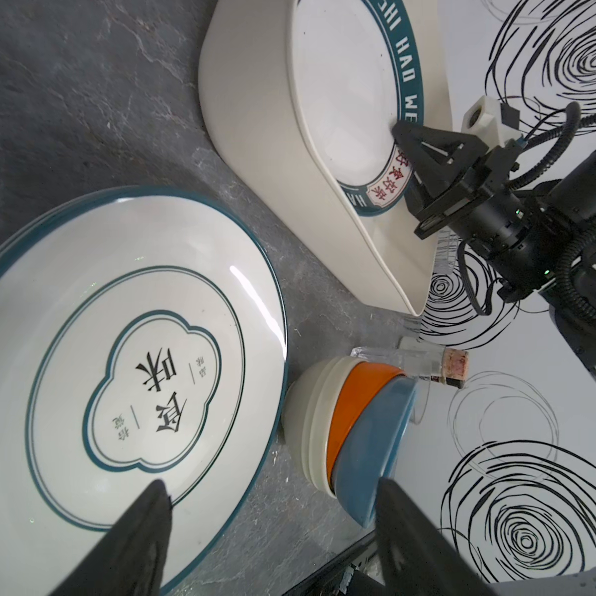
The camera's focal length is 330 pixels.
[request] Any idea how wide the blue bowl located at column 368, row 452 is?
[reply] 3.4 cm
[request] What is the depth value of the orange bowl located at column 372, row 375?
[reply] 27.2 cm
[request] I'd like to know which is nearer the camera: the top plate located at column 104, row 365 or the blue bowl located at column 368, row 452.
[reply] The top plate
